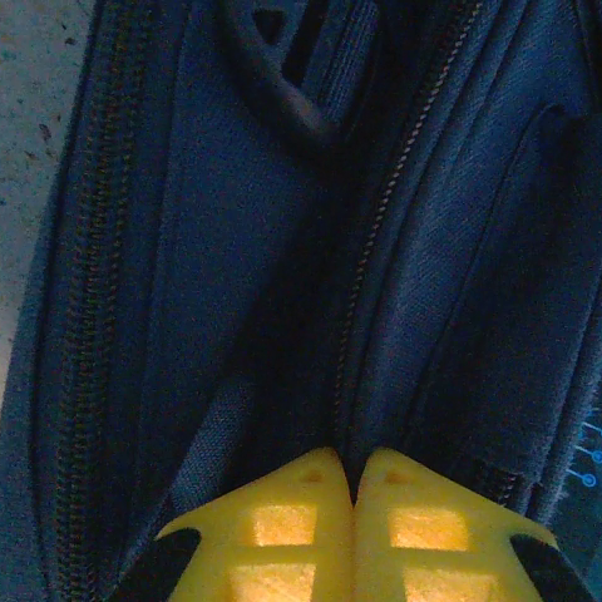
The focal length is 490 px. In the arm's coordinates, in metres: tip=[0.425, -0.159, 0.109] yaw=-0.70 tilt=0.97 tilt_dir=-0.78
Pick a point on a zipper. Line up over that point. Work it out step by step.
Zipper: pixel (123, 34)
Going straight down, the gripper lands at: (230, 408)
Error right in the image ~ 0.000 m
Error up in the image ~ 0.075 m
Image right, in the arm's axes = (cos(yaw), sin(yaw)) = (cos(-0.70), sin(-0.70)) = (0.765, -0.644)
Image up, in the arm's axes = (-sin(yaw), cos(yaw)) = (0.644, 0.765)
Move = error right * image right + error up * image up = 0.000 * (0.765, -0.644) + 0.075 * (0.644, 0.765) = (0.048, 0.057) m
Target = tip + move = (0.425, -0.159) + (0.048, 0.057) = (0.473, -0.102) m
Length of the move = sqrt(0.048**2 + 0.057**2) = 0.075 m
Lined up before the move (within 0.02 m)? 0.075 >= 0.02, so no
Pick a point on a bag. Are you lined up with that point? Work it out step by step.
Bag: pixel (343, 225)
Going straight down, the gripper lands at: (230, 408)
Error right in the image ~ 0.031 m
Error up in the image ~ 0.036 m
Image right, in the arm's axes = (cos(yaw), sin(yaw)) = (cos(-0.70), sin(-0.70)) = (0.765, -0.644)
Image up, in the arm's axes = (-sin(yaw), cos(yaw)) = (0.644, 0.765)
Move = error right * image right + error up * image up = 0.031 * (0.765, -0.644) + 0.036 * (0.644, 0.765) = (0.047, 0.008) m
Target = tip + move = (0.425, -0.159) + (0.047, 0.008) = (0.472, -0.151) m
Length of the move = sqrt(0.047**2 + 0.008**2) = 0.048 m
Lined up (within 0.02 m)? 0.048 >= 0.02, so no
